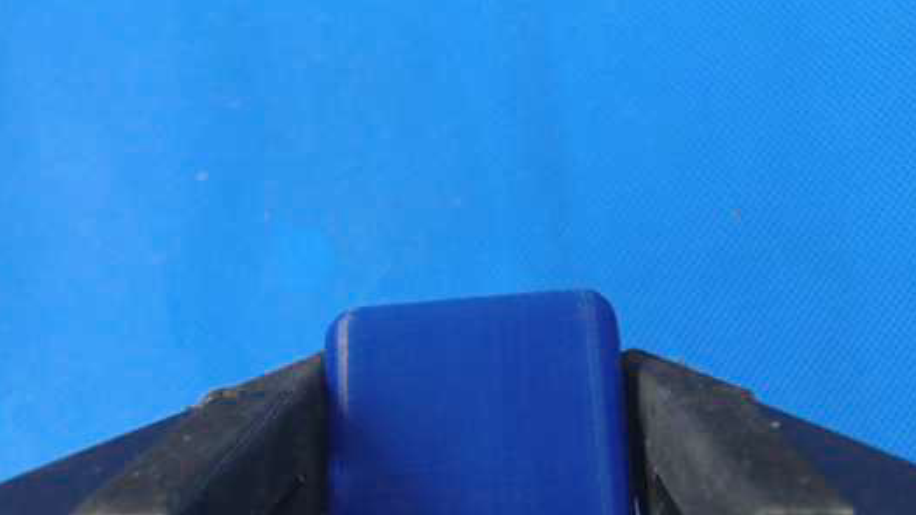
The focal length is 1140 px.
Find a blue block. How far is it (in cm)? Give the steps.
Location: (482, 487)
Opposite edges: (329, 472), (624, 448)
Size in pixels = sqrt((624 - 329)^2 + (472 - 448)^2) = 296 px
Physical size: about 3.3 cm
Distance = focal length * physical size / size in pixels = 1140 * 3.3 / 296 = 12.7 cm
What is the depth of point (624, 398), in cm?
13.7
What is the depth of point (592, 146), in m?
0.249
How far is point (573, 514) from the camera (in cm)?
12.2
